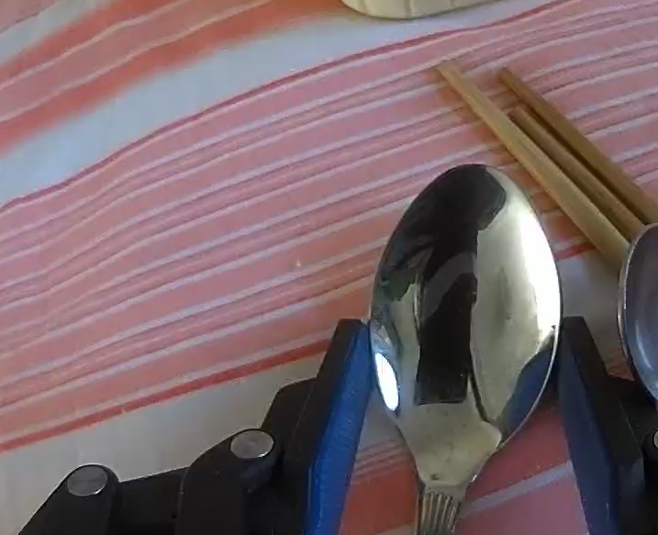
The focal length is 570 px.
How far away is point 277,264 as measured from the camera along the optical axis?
143mm

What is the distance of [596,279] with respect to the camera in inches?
4.72

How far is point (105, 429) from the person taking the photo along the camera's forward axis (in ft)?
0.449

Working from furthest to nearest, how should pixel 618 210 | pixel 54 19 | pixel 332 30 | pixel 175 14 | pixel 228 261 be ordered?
pixel 54 19 > pixel 175 14 > pixel 332 30 > pixel 228 261 > pixel 618 210

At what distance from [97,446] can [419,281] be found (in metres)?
0.095

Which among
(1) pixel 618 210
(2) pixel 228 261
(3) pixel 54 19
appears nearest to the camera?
(1) pixel 618 210

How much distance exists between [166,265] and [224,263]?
0.058 feet

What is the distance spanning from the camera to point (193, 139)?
166 millimetres

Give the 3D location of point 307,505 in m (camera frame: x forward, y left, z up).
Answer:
(0.077, 0.004, -0.034)

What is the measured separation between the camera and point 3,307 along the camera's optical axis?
0.528ft

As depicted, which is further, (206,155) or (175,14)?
(175,14)

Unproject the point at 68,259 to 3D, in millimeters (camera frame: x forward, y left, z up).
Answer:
(161, 80, 0)

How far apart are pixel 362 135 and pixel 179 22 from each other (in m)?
0.094

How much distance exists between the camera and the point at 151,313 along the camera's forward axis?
146 millimetres

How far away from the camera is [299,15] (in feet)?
0.585

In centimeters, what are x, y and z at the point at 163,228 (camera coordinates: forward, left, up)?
(15.6, 4.7, 1.0)

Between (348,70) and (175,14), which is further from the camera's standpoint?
(175,14)

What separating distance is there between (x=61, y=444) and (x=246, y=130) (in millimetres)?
104

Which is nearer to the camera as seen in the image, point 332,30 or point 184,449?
point 184,449

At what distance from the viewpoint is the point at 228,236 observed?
0.150 meters

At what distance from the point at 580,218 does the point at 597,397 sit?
55 mm

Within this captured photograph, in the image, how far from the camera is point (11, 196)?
0.179m

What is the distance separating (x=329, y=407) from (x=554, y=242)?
6.9 centimetres
